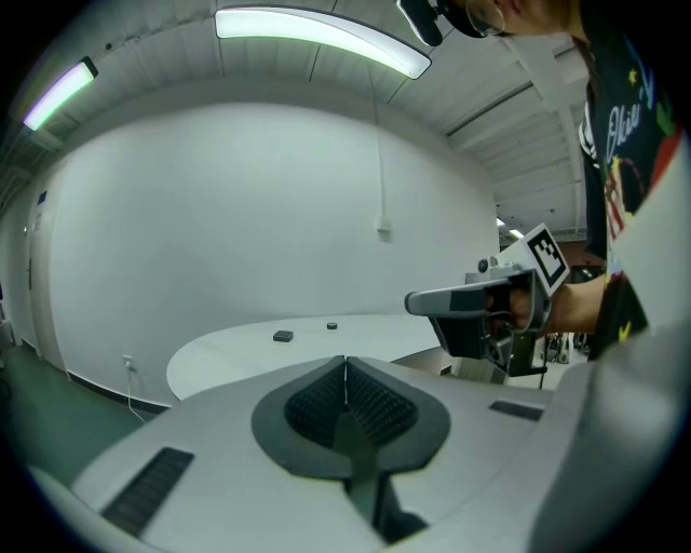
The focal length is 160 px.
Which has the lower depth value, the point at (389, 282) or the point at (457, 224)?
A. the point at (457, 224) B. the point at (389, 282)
B
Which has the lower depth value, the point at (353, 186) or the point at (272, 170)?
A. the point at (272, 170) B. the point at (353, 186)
A
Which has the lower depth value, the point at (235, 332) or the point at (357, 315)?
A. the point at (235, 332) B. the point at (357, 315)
A
